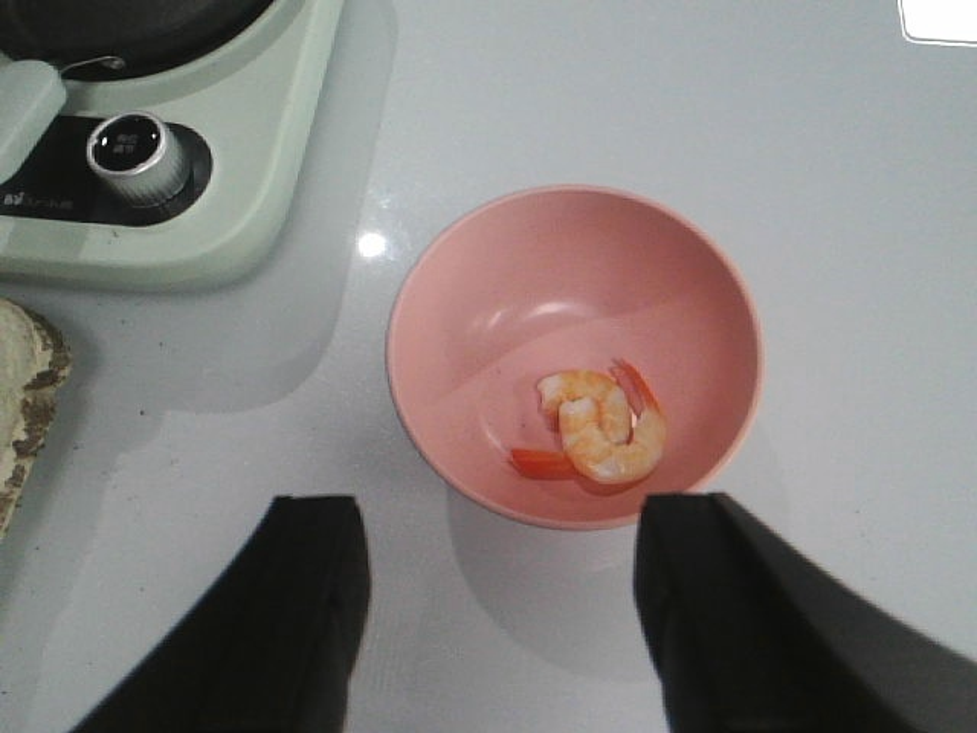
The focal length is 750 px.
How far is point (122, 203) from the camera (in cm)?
30.3
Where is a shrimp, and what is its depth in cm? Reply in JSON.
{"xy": [608, 449], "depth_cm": 29.3}
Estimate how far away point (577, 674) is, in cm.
28.2
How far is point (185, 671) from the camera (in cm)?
7.4
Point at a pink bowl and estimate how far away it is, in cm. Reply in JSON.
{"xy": [557, 278], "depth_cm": 32.0}
